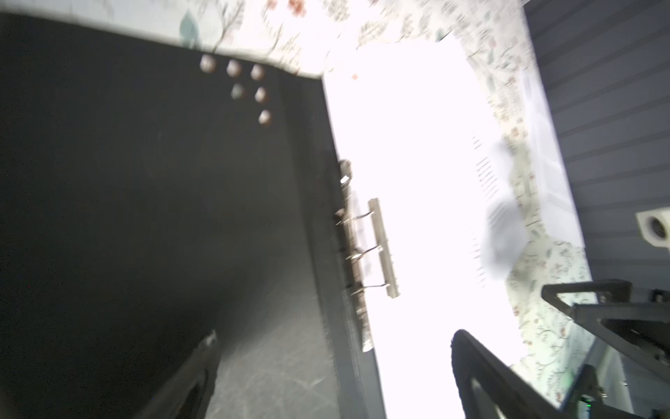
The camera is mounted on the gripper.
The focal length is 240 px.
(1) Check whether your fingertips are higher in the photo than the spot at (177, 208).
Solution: no
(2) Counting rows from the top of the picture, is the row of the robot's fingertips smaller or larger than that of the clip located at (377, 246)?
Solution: larger
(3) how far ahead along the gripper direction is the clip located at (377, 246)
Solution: 7.6 cm
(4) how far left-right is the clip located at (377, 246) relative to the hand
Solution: right by 3.1 cm
